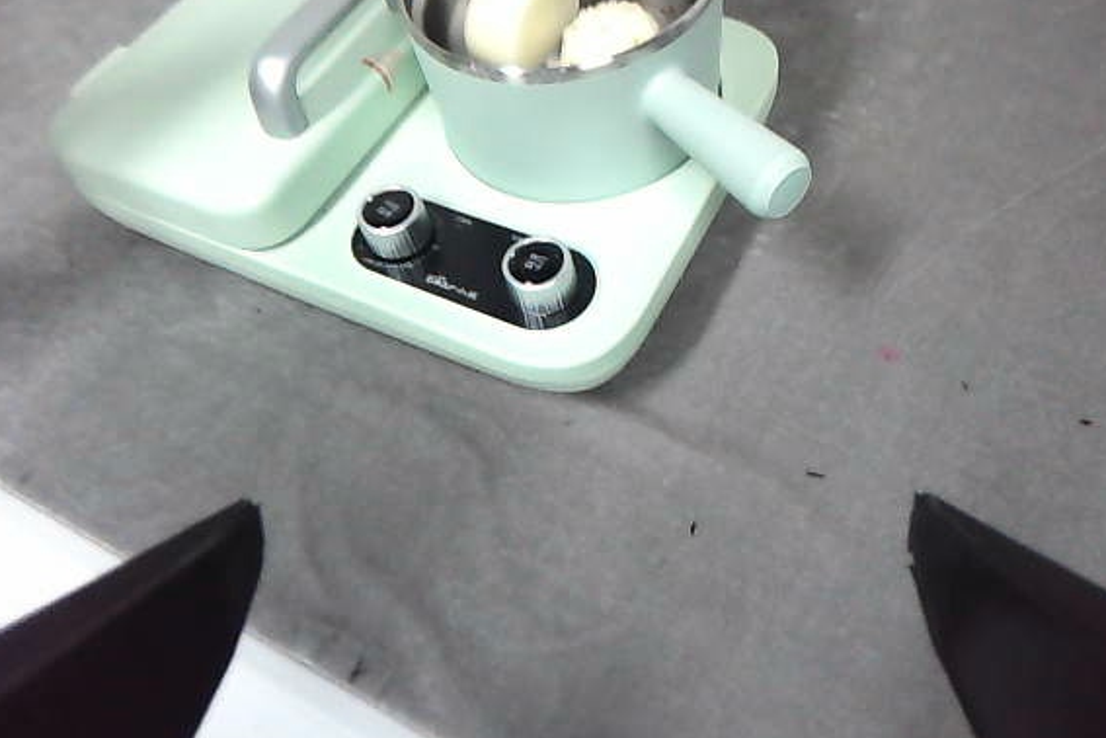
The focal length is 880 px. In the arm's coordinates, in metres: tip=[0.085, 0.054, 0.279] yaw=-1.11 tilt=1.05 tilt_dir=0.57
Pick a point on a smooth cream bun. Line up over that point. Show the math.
Smooth cream bun: pixel (519, 10)
Where the gripper would land: below the image
Offset right in the image ≈ -0.059 m
Offset up in the image ≈ 0.336 m
Image right, in the arm's axes = (cos(yaw), sin(yaw)) = (cos(-1.11), sin(-1.11)) = (0.445, -0.896)
Image up, in the arm's axes = (-sin(yaw), cos(yaw)) = (0.896, 0.445)
Move = offset right · image right + offset up · image up = -0.059 · (0.445, -0.896) + 0.336 · (0.896, 0.445) = (0.275, 0.202) m
Target = tip + move = (0.085, 0.054) + (0.275, 0.202) = (0.360, 0.256) m
Distance to move = √(0.275² + 0.202²) = 0.341 m
Lined up before the move (within 0.02 m)? 0.341 ≥ 0.02, so no
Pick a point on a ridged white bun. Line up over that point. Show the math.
Ridged white bun: pixel (605, 36)
Where the gripper would land: below the image
Offset right in the image ≈ -0.017 m
Offset up in the image ≈ 0.321 m
Image right, in the arm's axes = (cos(yaw), sin(yaw)) = (cos(-1.11), sin(-1.11)) = (0.445, -0.896)
Image up, in the arm's axes = (-sin(yaw), cos(yaw)) = (0.896, 0.445)
Move = offset right · image right + offset up · image up = -0.017 · (0.445, -0.896) + 0.321 · (0.896, 0.445) = (0.280, 0.158) m
Target = tip + move = (0.085, 0.054) + (0.280, 0.158) = (0.365, 0.212) m
Distance to move = √(0.280² + 0.158²) = 0.322 m
Lined up before the move (within 0.02 m)? 0.322 ≥ 0.02, so no
